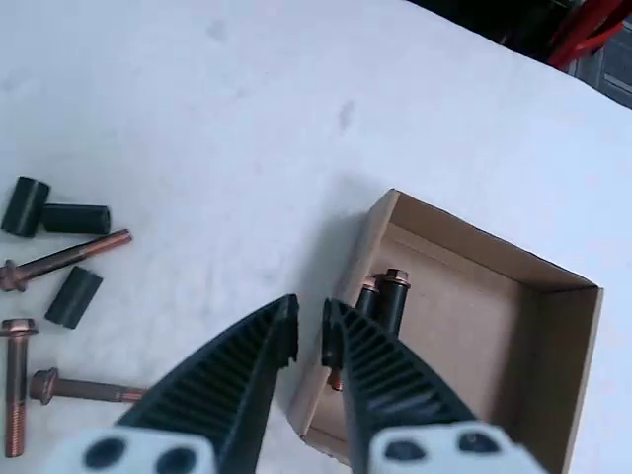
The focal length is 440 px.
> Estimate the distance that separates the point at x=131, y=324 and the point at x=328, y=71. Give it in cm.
The estimated distance from the point at x=328, y=71 to the point at x=131, y=324 is 21.9 cm.
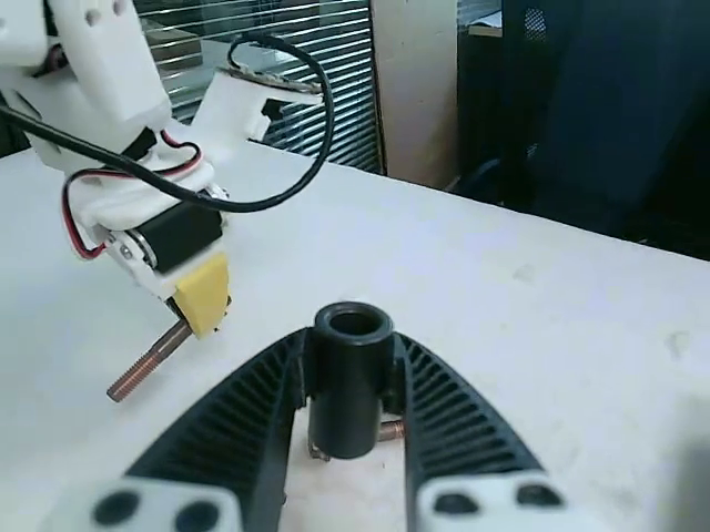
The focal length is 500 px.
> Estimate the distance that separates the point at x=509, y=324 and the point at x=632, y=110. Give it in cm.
The estimated distance from the point at x=632, y=110 to the point at x=509, y=324 is 39.0 cm.
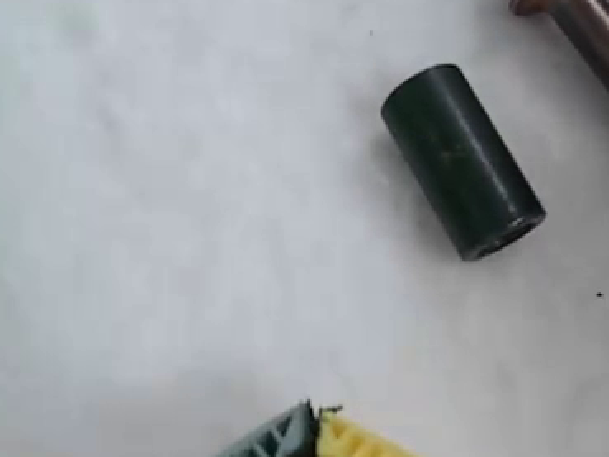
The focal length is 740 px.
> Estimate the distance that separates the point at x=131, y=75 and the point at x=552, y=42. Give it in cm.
The estimated distance from the point at x=552, y=42 to the point at x=131, y=75 is 9.5 cm.
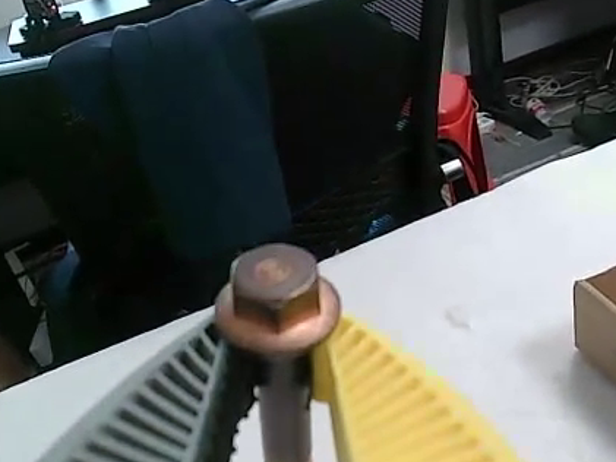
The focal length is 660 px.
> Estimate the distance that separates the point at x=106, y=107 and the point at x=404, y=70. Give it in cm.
The estimated distance from the point at x=404, y=70 to the point at x=106, y=107 is 41.5 cm.
